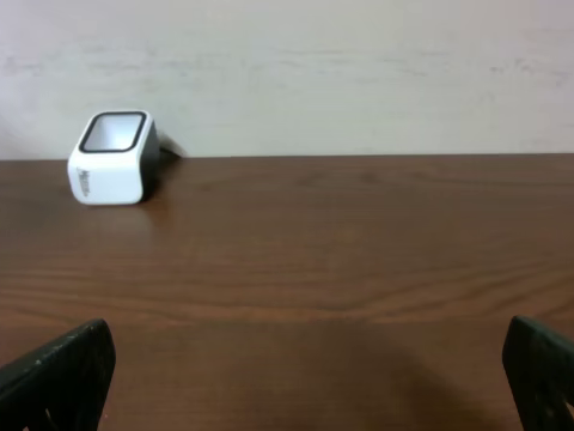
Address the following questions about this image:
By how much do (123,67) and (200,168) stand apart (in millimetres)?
173

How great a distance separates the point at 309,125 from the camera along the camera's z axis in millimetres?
577

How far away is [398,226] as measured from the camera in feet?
1.394

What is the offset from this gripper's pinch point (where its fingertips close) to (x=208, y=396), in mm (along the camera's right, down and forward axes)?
(-56, 88, 169)

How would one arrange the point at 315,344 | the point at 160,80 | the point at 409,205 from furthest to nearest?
the point at 160,80 > the point at 409,205 > the point at 315,344

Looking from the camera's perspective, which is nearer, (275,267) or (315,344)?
(315,344)

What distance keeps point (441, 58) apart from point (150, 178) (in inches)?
16.82

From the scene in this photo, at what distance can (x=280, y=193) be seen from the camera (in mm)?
502

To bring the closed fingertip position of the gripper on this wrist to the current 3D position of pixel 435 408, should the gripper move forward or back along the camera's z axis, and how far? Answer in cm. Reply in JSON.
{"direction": "forward", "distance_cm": 15.1}

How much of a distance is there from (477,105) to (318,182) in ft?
0.865

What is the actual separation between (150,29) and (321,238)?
0.367 metres

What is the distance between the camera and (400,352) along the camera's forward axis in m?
0.285

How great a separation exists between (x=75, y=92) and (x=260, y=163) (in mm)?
283

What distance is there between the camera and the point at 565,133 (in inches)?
22.24

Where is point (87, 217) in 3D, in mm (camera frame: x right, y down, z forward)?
(-237, 2, 473)

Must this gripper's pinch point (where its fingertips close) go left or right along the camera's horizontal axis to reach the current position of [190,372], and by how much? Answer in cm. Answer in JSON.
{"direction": "left", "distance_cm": 7.2}

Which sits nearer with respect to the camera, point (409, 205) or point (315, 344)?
point (315, 344)

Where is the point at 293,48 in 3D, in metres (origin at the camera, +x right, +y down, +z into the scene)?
(0.010, -0.227, 0.525)

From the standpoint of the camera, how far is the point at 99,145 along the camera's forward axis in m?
0.488

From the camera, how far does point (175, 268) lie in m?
0.382

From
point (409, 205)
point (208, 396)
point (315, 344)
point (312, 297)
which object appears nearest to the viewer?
point (208, 396)

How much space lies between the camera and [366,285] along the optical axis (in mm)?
348

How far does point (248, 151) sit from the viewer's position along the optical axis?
1.979ft

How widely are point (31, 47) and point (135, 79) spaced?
142 millimetres

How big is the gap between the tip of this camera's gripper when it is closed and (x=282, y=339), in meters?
0.216

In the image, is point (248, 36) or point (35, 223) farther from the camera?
point (248, 36)

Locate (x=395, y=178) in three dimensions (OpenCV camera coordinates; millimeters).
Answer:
(147, -50, 521)
